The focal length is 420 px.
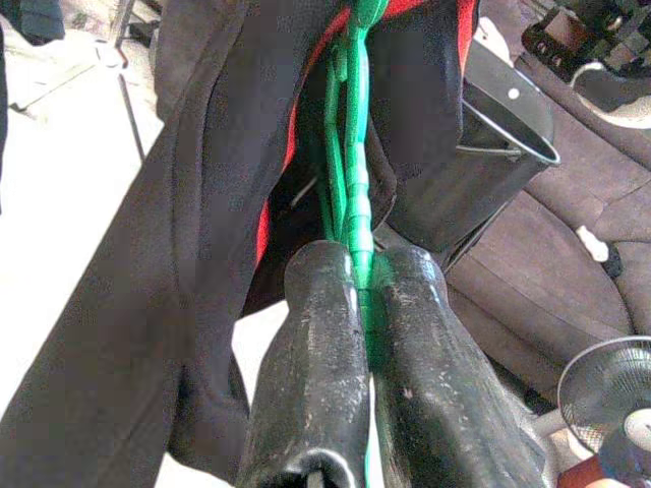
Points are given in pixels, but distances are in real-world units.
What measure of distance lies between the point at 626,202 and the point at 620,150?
152mm

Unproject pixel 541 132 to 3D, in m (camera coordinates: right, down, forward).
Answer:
(0.381, -0.201, 0.729)

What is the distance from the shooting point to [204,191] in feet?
0.355

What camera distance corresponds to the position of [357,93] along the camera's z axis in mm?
123

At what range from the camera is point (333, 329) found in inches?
2.48

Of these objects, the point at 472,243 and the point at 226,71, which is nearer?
the point at 226,71

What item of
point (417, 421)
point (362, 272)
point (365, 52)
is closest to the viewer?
point (417, 421)

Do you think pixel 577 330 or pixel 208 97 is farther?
pixel 577 330

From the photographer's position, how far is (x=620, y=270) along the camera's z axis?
108.9 centimetres

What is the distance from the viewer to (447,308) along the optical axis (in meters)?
0.071

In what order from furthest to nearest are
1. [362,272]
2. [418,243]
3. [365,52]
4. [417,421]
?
[418,243] > [365,52] > [362,272] > [417,421]

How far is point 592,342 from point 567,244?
0.254m

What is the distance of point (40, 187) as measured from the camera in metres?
0.882

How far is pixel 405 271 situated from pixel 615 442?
1.054m

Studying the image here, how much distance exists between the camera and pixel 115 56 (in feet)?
2.798

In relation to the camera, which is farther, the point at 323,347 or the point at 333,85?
the point at 333,85

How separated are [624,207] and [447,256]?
0.653 meters

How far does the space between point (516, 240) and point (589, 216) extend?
267 millimetres

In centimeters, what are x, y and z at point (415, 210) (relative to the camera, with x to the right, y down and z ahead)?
(17.2, -6.7, 81.2)

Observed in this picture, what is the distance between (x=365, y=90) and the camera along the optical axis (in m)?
0.125

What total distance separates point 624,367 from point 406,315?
1.010 metres

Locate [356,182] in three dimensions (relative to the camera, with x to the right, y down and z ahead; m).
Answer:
(0.008, -0.017, 0.115)

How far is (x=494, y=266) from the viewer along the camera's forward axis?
3.467ft
